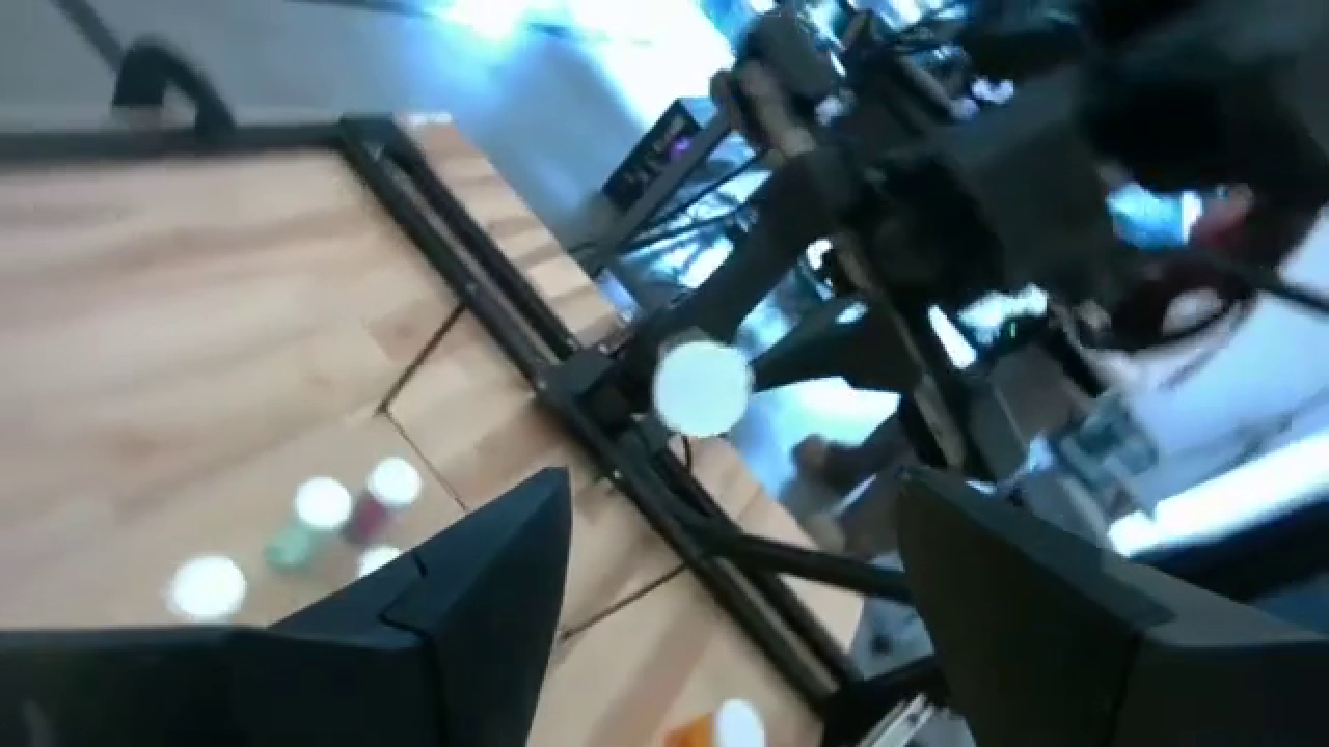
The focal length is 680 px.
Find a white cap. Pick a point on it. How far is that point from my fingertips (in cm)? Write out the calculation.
Where the fingertips would meet: pixel (733, 497), depth: about 11.0 cm
White cap: pixel (395, 478), depth: about 37.0 cm
Ahead = object depth - fingertip depth = 37.0 - 11.0 = 26.0 cm
Right of the fingertips: about -16.2 cm
Down from the fingertips: about 3.5 cm
Straight-line distance = sqrt(ahead^2 + right^2 + down^2) = sqrt(26.0^2 + (-16.2)^2 + 3.5^2) = 30.8 cm
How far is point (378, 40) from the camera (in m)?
2.32
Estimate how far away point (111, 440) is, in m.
0.39
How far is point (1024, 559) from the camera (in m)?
0.07
